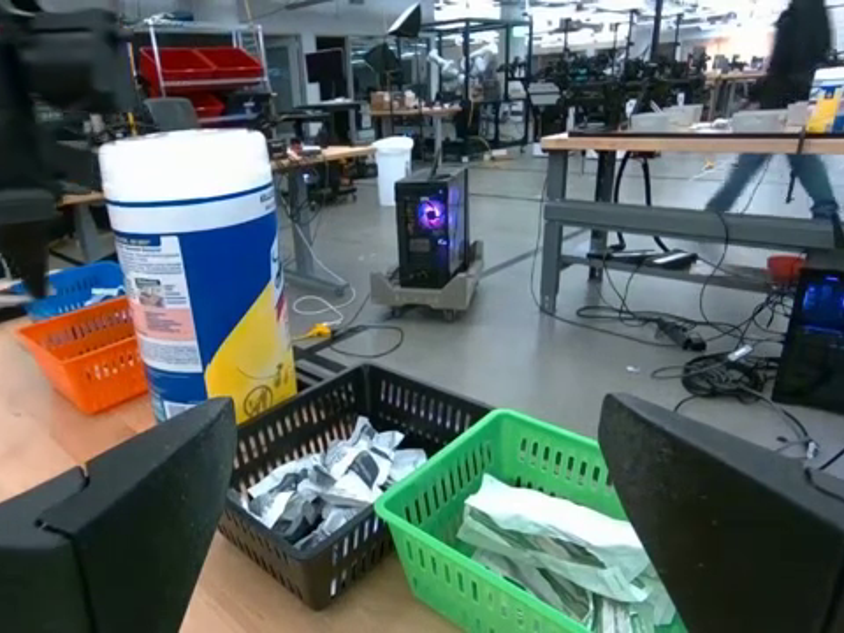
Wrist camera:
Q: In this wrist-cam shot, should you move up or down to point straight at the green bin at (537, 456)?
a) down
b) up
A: a
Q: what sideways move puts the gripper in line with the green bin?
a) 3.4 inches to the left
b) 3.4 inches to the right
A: b
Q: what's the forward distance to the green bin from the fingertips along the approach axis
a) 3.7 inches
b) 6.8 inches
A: b
